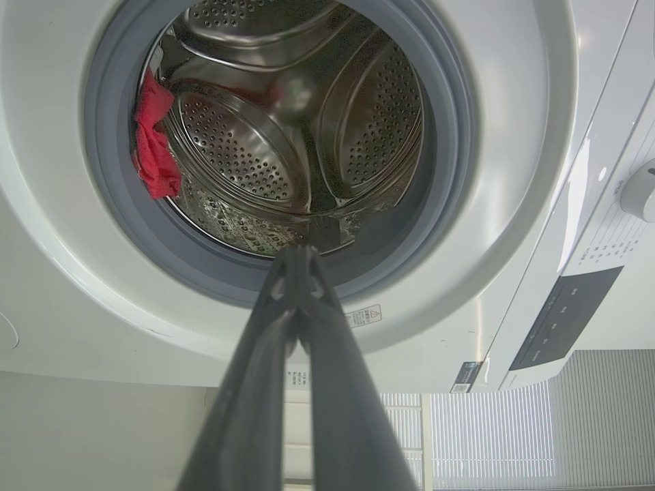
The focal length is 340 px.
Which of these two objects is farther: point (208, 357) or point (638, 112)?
point (208, 357)

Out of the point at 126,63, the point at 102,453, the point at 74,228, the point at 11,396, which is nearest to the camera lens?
the point at 126,63

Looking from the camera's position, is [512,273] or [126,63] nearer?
[126,63]

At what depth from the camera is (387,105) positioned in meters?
0.634

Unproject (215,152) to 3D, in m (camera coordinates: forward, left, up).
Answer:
(0.679, 0.235, 0.195)

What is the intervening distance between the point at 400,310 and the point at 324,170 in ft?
1.366

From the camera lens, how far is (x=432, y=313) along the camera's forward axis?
38.6 cm

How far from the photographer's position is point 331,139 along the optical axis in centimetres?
67.4

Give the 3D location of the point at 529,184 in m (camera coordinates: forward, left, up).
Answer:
(0.307, -0.180, 0.055)

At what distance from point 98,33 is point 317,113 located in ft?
1.457

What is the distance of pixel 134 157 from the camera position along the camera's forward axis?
33.0cm

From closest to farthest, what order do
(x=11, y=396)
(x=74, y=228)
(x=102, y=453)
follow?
1. (x=74, y=228)
2. (x=11, y=396)
3. (x=102, y=453)

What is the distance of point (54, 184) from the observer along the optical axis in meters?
0.299

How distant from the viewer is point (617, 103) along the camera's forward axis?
0.860ft

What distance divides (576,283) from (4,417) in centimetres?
85.4

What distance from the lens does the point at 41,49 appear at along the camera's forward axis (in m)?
0.237

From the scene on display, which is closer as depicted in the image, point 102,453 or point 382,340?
point 382,340

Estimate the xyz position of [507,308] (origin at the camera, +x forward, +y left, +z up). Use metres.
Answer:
(0.376, -0.194, -0.068)

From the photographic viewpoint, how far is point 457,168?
11.89 inches

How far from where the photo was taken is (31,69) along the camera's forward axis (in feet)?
0.802

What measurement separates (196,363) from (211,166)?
0.425 metres

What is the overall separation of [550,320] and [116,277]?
1.624ft

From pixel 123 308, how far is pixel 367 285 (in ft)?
0.923
